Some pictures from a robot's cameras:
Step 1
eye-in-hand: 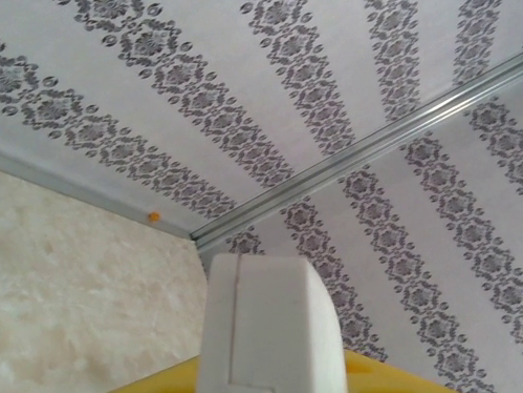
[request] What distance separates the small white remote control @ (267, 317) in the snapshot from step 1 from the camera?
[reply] 5.6 cm
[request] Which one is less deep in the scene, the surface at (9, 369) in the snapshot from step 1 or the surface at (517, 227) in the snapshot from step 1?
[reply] the surface at (9, 369) in the snapshot from step 1
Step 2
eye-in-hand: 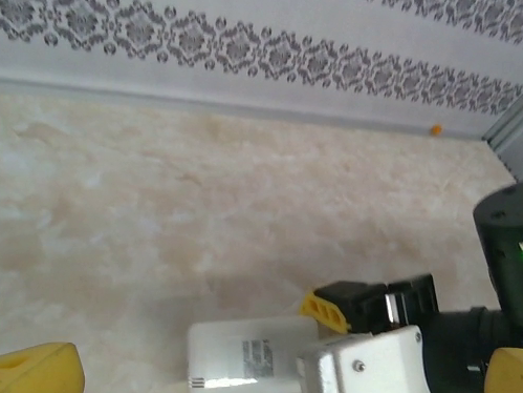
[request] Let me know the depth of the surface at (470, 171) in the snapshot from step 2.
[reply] 68.0 cm
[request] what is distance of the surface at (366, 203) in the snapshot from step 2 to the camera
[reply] 53.2 cm
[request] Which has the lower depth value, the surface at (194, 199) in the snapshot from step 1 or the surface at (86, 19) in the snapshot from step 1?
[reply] the surface at (86, 19) in the snapshot from step 1
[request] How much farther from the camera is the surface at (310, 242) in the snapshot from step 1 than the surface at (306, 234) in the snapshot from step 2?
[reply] 35.2 cm
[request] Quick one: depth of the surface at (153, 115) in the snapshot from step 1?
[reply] 54.2 cm
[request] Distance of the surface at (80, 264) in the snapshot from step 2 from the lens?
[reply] 35.3 cm
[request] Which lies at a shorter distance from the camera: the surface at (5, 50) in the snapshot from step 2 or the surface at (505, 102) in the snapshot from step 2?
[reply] the surface at (5, 50) in the snapshot from step 2
